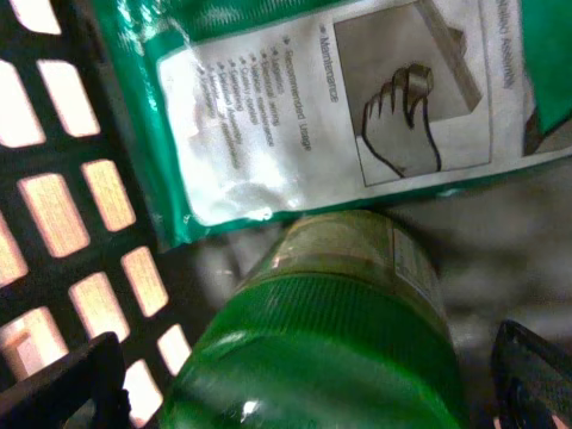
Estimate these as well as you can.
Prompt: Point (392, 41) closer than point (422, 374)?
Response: no

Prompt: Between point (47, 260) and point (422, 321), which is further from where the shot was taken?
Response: point (47, 260)

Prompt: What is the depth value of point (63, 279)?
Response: 12.1 cm

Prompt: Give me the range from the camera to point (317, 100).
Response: 11.8 cm

